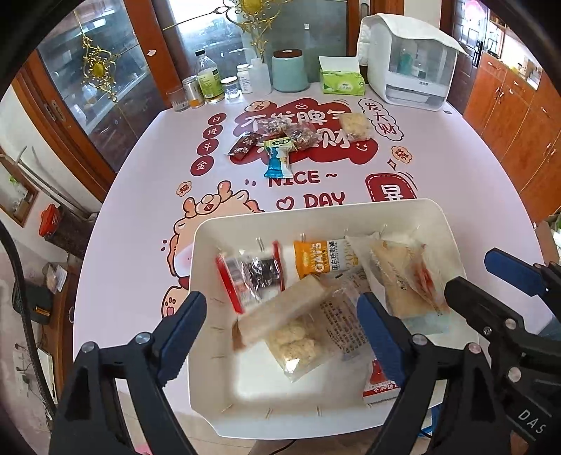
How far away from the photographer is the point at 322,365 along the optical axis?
0.754 ft

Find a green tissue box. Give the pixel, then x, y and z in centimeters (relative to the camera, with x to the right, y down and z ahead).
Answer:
(342,81), at (18.3, -45.3, 48.5)

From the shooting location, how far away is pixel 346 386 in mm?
211

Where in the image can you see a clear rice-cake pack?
(298, 333)

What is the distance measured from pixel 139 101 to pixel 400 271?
2.118m

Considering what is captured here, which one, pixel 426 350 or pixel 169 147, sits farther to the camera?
pixel 169 147

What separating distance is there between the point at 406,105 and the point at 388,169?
34.2 centimetres

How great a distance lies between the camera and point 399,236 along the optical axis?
29.2cm

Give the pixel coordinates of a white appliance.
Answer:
[410, 67]

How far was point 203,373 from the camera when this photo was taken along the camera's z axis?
0.612ft

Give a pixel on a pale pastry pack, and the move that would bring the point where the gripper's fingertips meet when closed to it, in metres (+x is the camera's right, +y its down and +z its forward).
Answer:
[407, 277], offset (0.142, 0.010, 0.076)

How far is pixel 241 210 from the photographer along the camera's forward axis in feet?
1.164

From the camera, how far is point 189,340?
0.280ft

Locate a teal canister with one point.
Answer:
[289, 70]

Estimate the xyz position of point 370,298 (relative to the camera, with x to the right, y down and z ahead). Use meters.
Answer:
(0.048, 0.032, 0.103)

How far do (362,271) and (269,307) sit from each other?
11.4cm

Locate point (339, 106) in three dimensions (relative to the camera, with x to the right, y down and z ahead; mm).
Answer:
(165, -357, 492)

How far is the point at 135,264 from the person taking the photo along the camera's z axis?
0.330 meters

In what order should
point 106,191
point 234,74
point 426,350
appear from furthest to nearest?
point 106,191
point 234,74
point 426,350

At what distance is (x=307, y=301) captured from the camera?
9.20 inches

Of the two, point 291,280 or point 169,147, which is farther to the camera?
point 169,147

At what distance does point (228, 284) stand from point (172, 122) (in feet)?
1.914

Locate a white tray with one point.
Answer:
(210, 238)
